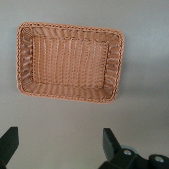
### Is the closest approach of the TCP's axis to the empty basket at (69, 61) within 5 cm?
No.

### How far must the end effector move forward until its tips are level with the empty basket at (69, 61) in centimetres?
Roughly 36.8 cm.

